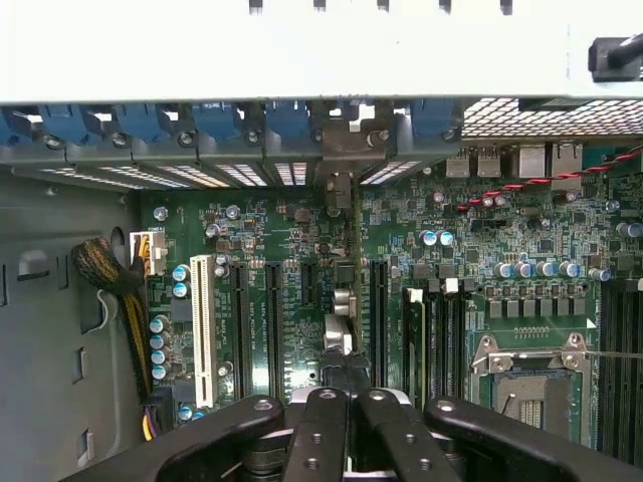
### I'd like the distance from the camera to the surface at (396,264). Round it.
9 inches.

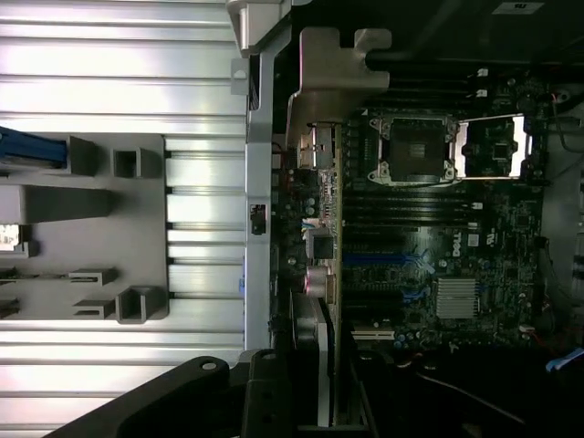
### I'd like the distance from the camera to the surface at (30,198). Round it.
10 inches.

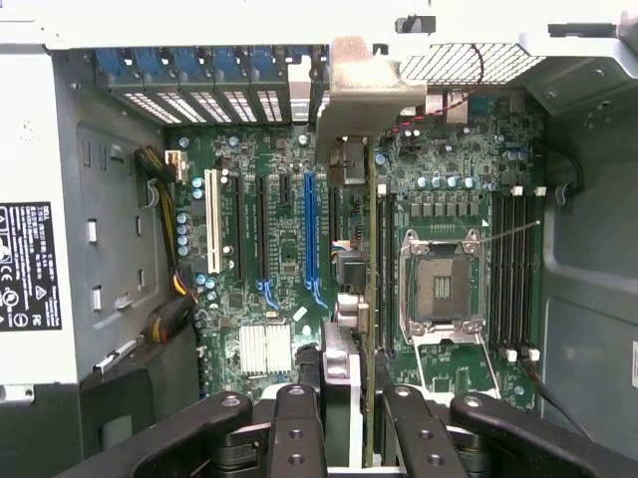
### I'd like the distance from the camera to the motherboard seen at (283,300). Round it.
14 inches.

